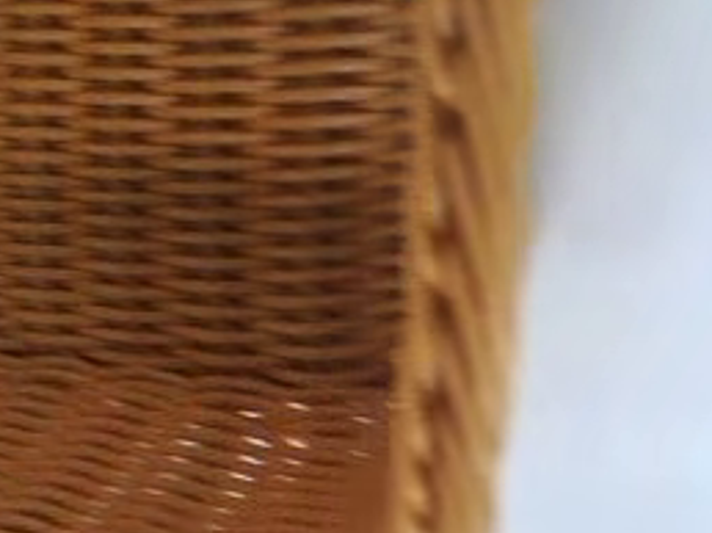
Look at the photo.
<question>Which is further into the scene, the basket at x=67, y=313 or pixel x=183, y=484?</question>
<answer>That would be the basket at x=67, y=313.</answer>
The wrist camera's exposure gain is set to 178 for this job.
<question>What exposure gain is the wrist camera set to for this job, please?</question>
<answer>The wrist camera's exposure gain is set to 178.</answer>
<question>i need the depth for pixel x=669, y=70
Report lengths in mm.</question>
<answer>Pixel x=669, y=70 sits about 262 millimetres away.</answer>
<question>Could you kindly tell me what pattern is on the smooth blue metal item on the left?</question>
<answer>The item on the left is actually brown and woven, like wicker, rather than smooth blue metal.</answer>
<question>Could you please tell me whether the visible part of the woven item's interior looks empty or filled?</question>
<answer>The part of the woven interior that can be seen looks empty.</answer>
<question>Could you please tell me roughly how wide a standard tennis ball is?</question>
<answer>About 6.7 cm across</answer>
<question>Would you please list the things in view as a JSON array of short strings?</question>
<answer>["brown woven wicker item", "braided rim", "pale blurry background"]</answer>
